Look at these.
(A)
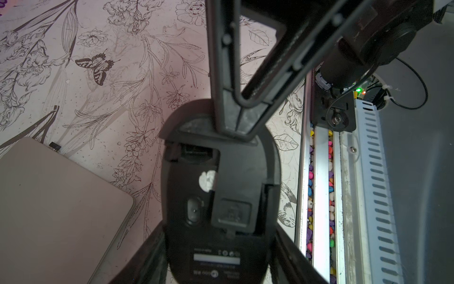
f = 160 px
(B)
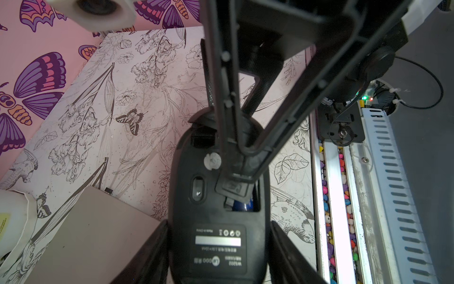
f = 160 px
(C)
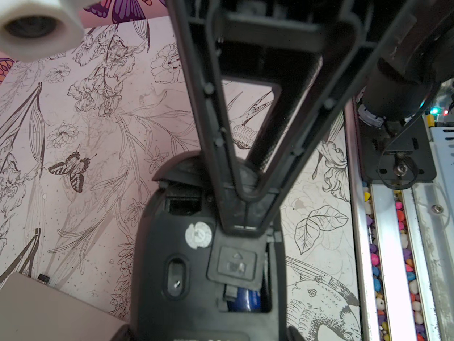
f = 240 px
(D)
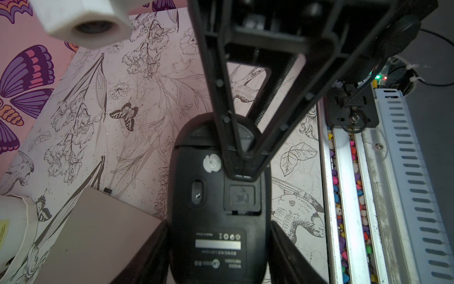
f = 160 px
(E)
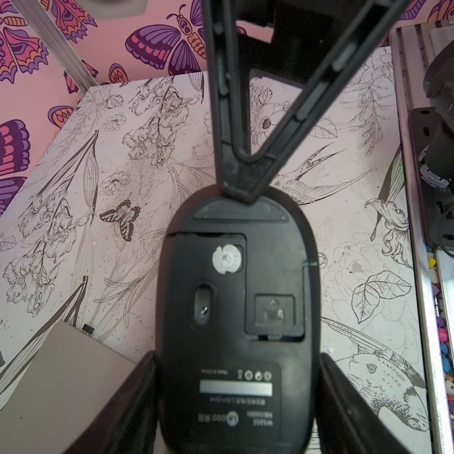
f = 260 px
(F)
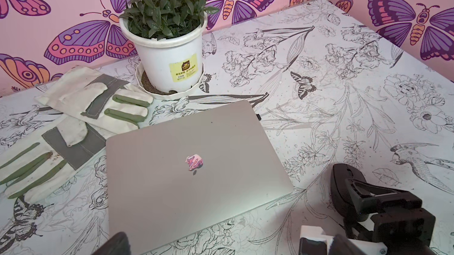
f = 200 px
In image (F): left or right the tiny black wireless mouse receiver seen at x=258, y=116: Right.
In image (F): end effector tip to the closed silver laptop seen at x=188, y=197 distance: 26.8 cm.
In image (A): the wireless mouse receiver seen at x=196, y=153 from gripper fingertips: 5.1 cm.
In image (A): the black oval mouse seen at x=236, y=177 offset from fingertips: Right by 0.7 cm; up by 4.2 cm; back by 0.6 cm.
